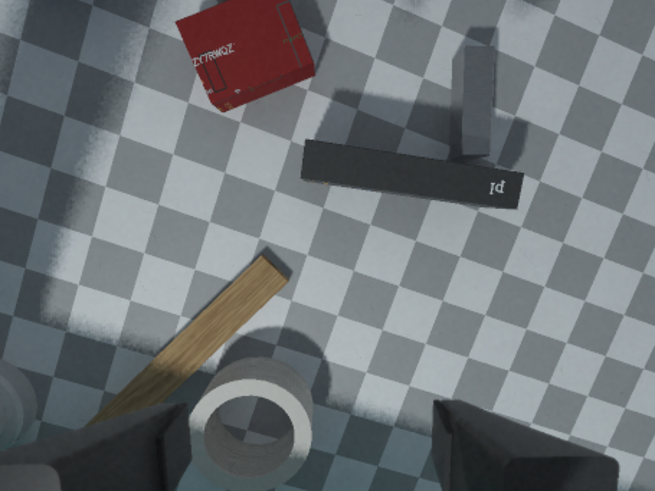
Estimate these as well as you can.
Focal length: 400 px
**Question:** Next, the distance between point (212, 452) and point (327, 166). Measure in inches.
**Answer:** 10.3in

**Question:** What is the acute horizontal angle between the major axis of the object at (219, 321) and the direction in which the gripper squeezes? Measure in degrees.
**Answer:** 43°

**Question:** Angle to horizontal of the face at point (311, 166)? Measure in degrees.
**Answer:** 0°

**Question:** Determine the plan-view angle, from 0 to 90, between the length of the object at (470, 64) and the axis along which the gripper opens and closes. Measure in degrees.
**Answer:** 90°

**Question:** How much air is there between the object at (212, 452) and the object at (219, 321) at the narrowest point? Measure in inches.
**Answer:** 0.7in

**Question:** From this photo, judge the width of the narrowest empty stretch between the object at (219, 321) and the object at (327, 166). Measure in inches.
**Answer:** 3.0in

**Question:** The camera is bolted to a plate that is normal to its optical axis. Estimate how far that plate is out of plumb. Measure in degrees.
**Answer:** 83°

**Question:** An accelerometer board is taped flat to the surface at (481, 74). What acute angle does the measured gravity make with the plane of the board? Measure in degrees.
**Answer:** 90°

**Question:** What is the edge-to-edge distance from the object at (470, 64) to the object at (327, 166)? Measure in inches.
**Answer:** 0.4in

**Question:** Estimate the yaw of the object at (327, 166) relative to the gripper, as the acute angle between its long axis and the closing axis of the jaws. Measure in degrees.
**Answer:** 8°

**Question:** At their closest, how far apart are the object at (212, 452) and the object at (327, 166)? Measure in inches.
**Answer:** 6.6in

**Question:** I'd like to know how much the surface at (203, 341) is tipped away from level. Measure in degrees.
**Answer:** 0°

